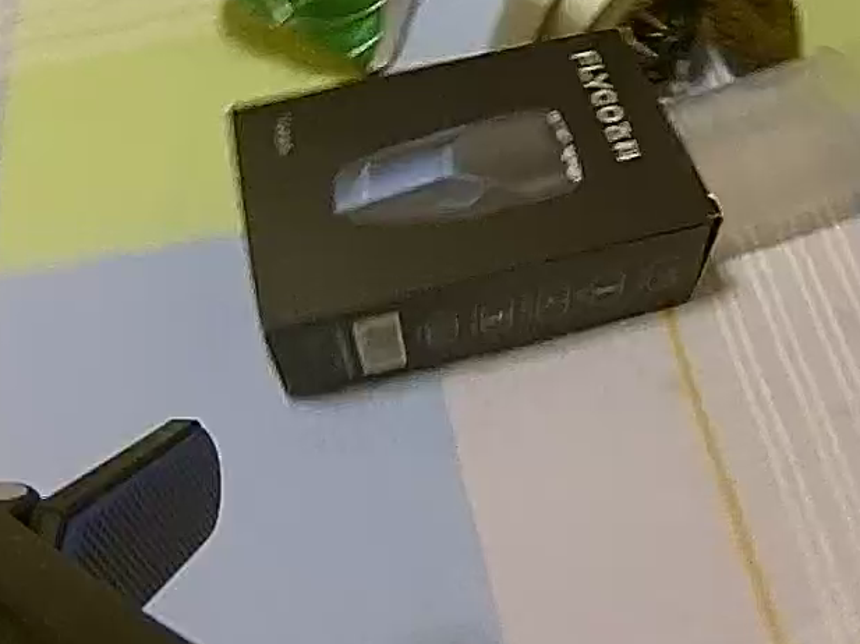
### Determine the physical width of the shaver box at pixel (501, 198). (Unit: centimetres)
~8.5 centimetres

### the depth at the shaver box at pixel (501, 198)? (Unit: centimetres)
~28.1 centimetres

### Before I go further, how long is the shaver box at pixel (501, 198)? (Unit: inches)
~4.9 inches

